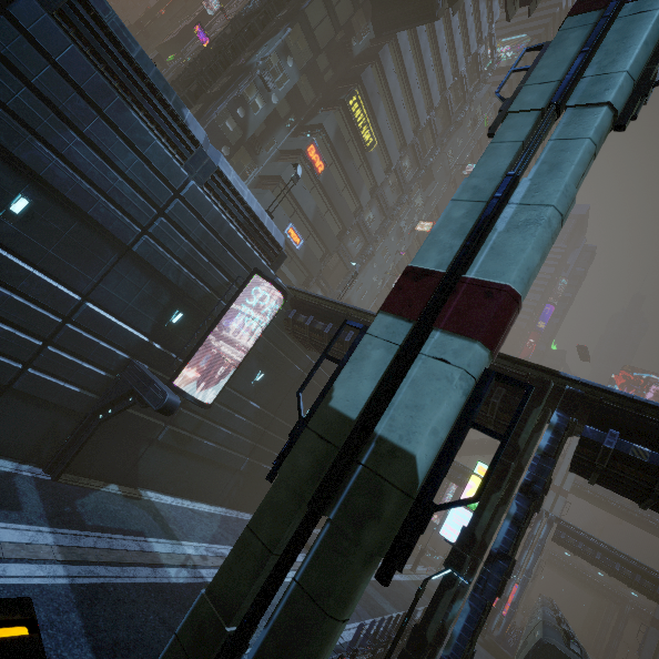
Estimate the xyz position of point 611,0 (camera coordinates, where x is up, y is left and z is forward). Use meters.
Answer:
(7.41, -6.37, 8.29)

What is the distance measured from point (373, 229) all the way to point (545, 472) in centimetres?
3636

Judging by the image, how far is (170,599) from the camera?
10.6 metres

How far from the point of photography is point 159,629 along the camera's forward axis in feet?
30.4

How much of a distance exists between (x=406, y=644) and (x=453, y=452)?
841 cm

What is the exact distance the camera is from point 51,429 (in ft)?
42.3

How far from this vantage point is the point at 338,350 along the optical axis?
16905 millimetres

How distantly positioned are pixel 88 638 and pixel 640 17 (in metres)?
18.2

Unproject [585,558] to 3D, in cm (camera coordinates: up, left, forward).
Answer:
(-2029, -2260, 3103)

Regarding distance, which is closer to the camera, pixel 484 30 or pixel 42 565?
pixel 42 565

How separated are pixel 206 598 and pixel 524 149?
10.2m

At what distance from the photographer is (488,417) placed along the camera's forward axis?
12.3 meters

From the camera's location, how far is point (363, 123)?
32.4 metres

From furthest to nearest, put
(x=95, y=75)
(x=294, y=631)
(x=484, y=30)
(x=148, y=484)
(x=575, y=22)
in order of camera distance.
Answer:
(x=484, y=30) > (x=148, y=484) > (x=95, y=75) > (x=575, y=22) > (x=294, y=631)

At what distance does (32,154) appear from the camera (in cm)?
1043

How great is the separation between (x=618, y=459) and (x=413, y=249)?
46.4m

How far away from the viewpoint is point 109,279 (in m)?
12.9

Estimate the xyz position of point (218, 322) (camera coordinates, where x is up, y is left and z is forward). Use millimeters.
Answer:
(305, 5024, 15953)

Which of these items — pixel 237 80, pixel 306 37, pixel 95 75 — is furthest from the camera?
pixel 306 37

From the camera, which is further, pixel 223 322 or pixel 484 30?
pixel 484 30

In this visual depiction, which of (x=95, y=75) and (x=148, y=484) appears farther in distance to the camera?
(x=148, y=484)

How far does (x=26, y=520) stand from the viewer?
997 cm

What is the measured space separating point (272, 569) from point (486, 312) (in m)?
5.02
